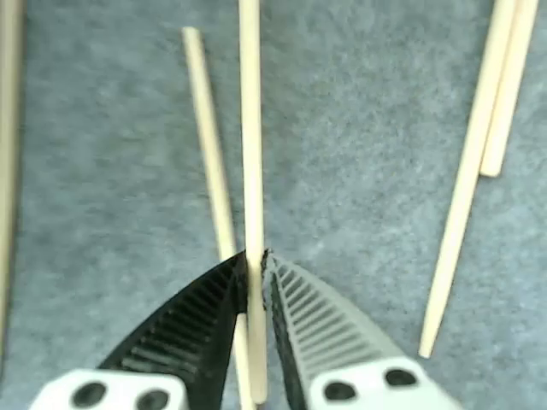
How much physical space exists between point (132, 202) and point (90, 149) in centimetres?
2.7

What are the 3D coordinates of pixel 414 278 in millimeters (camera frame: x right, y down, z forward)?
(58, 31, 154)

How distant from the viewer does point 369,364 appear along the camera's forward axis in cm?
7.9

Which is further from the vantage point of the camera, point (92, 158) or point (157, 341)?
point (92, 158)

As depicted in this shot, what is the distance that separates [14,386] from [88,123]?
131 mm

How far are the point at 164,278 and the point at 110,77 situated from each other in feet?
0.28

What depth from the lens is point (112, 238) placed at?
0.540 ft

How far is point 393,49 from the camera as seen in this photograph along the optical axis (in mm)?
140

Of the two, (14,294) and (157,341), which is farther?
(14,294)

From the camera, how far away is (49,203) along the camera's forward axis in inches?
6.49

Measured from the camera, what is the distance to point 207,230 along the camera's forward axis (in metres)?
0.16

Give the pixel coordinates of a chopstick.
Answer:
(249,129)

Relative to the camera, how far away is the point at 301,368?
8.4cm

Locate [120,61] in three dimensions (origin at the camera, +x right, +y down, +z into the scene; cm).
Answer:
(-5.8, -5.4, 15.1)

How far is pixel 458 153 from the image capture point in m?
0.14

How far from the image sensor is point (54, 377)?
17.8 centimetres

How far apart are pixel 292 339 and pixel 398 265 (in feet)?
0.25
